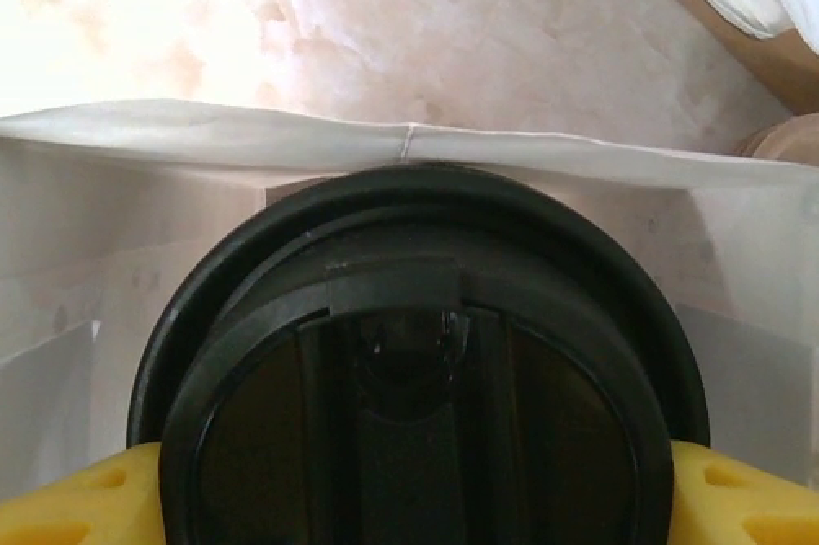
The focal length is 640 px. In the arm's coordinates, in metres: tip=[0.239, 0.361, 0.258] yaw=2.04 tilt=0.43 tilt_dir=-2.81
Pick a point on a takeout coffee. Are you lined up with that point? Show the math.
Takeout coffee: pixel (411, 382)
Going straight down, the gripper lands at: (415, 484)
Error right in the picture ≈ -0.001 m
Error up in the picture ≈ 0.017 m
Picture right, in the arm's axes = (cos(yaw), sin(yaw)) = (cos(2.04), sin(2.04)) = (-0.452, 0.892)
Picture up, in the arm's axes = (-sin(yaw), cos(yaw)) = (-0.892, -0.452)
Move = error right · picture right + error up · picture up = -0.001 · (-0.452, 0.892) + 0.017 · (-0.892, -0.452) = (-0.015, -0.009) m
Goal = tip + move = (0.239, 0.361) + (-0.015, -0.009) = (0.224, 0.352) m
Length of the move = √((-0.015)² + (-0.009)²) = 0.017 m
Lined up (within 0.02 m)? 0.017 < 0.02, so yes
